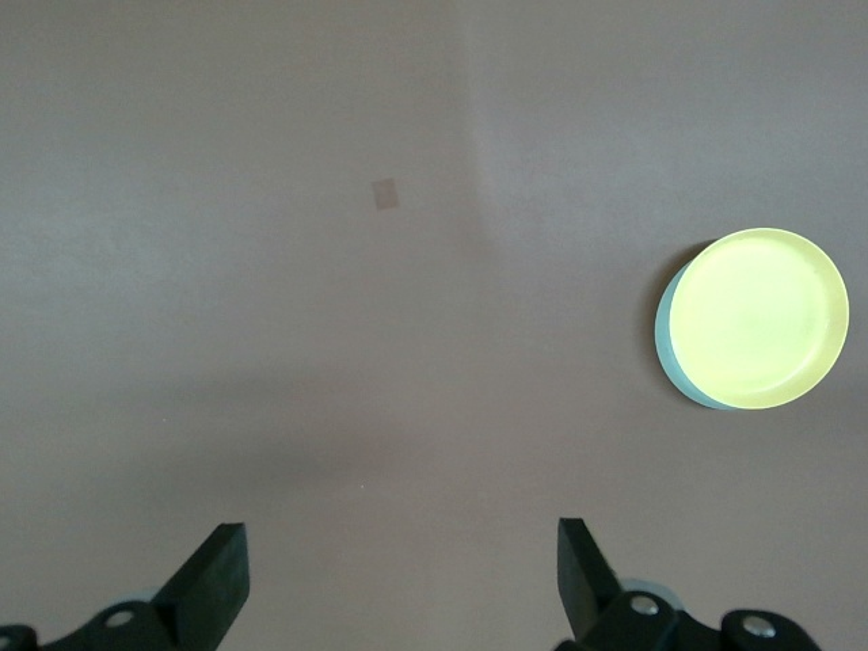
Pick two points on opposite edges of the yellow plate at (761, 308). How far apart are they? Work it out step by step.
Physical size ≈ 18.8 cm
Opposite edges: (759, 228), (759, 407)
Apparent size = 407 - 228 = 179 px
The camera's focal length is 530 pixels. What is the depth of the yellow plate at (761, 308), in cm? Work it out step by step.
Distance = focal length × physical size / apparent size = 530 × 18.8 / 179 = 55.7 cm
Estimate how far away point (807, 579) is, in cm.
60.2
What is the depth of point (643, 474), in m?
0.587
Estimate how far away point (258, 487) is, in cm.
58.4
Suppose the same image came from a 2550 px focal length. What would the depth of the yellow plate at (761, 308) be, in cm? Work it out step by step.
Distance = focal length × physical size / apparent size = 2550 × 18.8 / 179 = 267.8 cm
